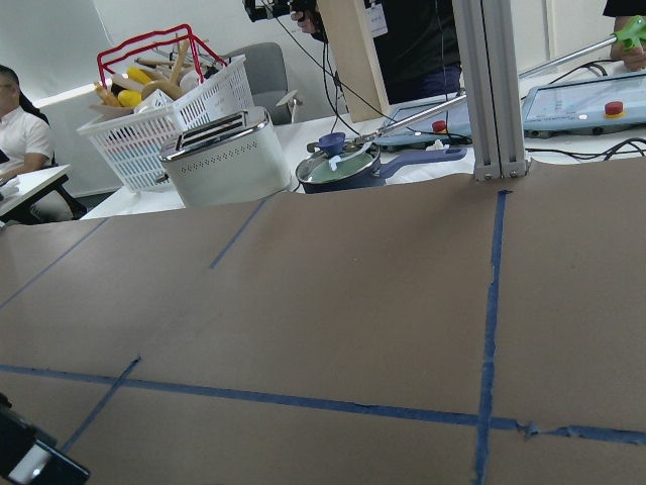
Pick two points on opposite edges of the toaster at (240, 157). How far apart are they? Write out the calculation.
True size ≈ 23.8 cm
Edges: (173, 182), (279, 144)
Size in pixels = sqrt((279 - 173)^2 + (182 - 144)^2) = 113 px
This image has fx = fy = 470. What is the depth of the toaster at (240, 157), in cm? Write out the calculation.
Depth = focal length * true size / size in pixels = 470 * 23.8 / 113 = 99.0 cm
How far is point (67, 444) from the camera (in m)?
0.482
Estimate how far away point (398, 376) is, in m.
0.423
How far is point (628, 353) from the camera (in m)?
0.371
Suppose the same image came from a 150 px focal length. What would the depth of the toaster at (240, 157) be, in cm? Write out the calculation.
Depth = focal length * true size / size in pixels = 150 * 23.8 / 113 = 31.6 cm
